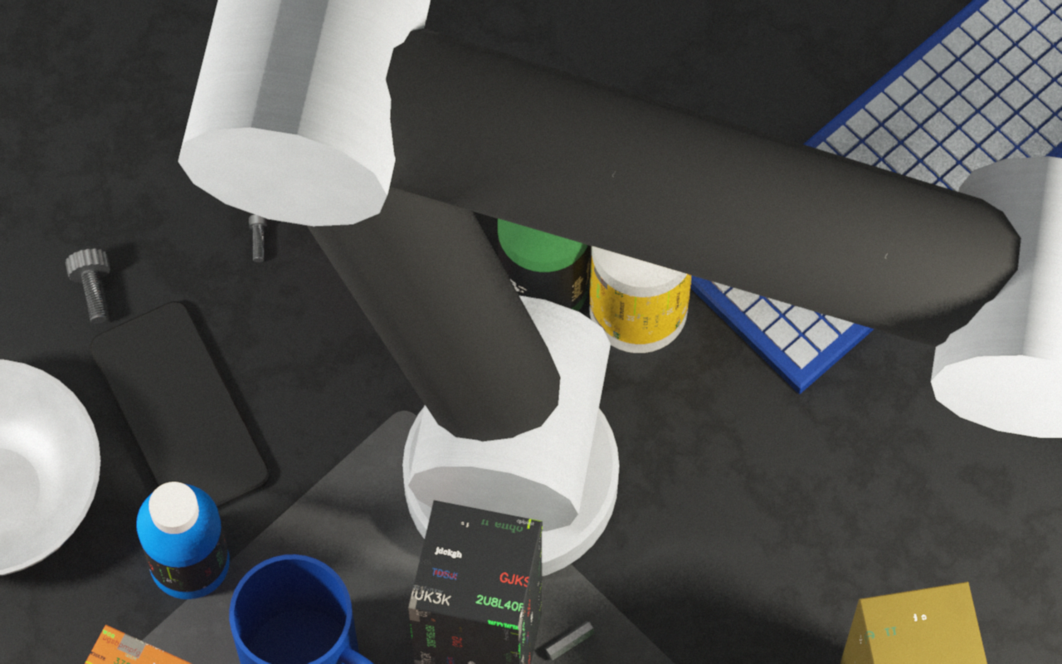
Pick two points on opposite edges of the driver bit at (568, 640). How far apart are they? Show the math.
True span ≈ 3.5 cm
Endpoints: (546, 655), (592, 626)
Span in pixels = sqrt((592 - 546)^2 + (655 - 626)^2) = 54 px
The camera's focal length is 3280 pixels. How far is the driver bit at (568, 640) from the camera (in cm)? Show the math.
Depth = focal length * true span / span in pixels = 3280 * 3.5 / 54 = 212.6 cm
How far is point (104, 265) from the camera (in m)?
2.230
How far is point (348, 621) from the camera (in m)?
2.044
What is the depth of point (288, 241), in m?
2.261
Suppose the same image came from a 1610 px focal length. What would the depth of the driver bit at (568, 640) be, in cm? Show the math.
Depth = focal length * true span / span in pixels = 1610 * 3.5 / 54 = 104.4 cm
